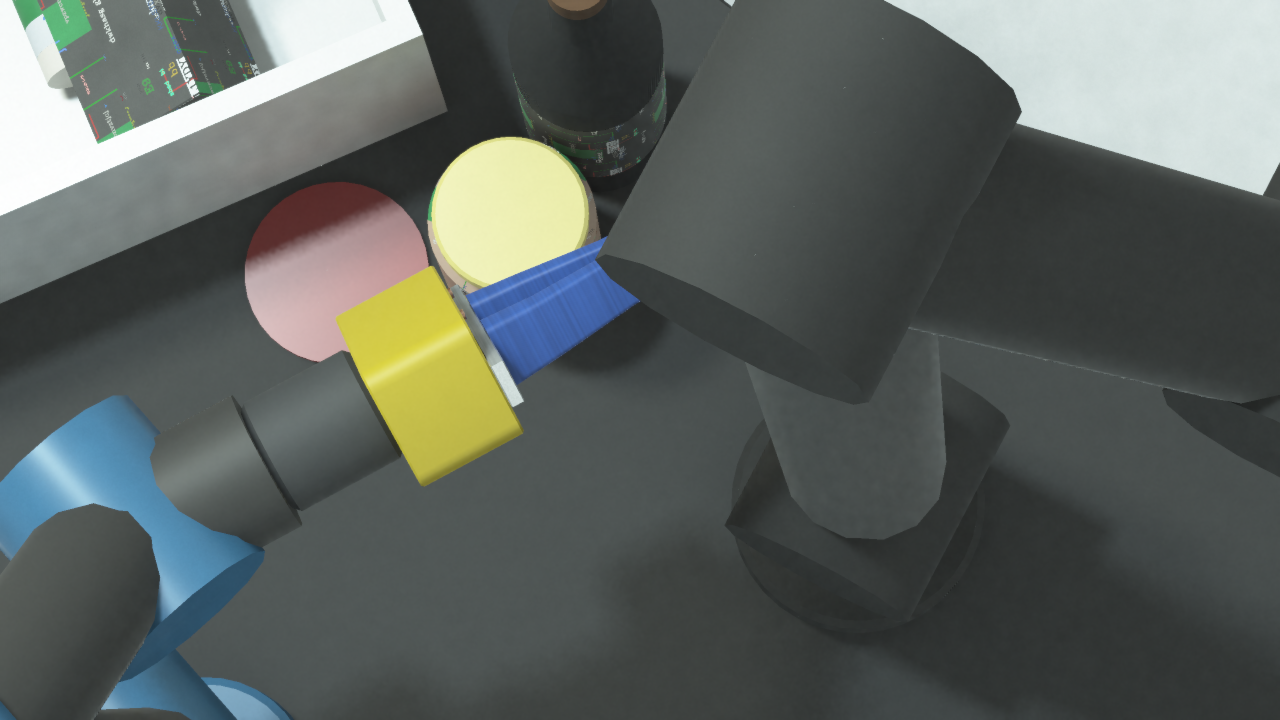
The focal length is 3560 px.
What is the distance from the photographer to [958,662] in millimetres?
1879

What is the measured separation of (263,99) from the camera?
175.9 cm

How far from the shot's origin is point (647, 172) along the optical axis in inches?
45.55

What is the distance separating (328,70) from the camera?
176.1 centimetres

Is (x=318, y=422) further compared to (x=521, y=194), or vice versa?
(x=521, y=194)

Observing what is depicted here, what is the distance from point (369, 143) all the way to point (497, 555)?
234 millimetres

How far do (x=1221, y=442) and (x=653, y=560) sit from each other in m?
0.550

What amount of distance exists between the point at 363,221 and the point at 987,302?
0.776 meters

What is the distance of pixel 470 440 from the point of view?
1487 mm

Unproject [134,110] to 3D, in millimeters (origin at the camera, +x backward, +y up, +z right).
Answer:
(-1828, 128, -259)

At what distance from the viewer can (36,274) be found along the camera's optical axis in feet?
6.209

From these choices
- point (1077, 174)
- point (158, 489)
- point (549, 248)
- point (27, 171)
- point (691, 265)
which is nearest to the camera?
point (691, 265)

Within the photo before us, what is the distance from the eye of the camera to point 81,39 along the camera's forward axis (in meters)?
1.841

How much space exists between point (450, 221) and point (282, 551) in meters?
0.224

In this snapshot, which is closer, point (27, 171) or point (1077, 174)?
point (1077, 174)

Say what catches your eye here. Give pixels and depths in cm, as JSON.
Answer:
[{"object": "coaster", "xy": [327, 262], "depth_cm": 191.5}]

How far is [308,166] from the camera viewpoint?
75.50 inches

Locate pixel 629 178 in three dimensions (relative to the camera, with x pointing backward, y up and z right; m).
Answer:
(-1.908, 0.097, -0.006)
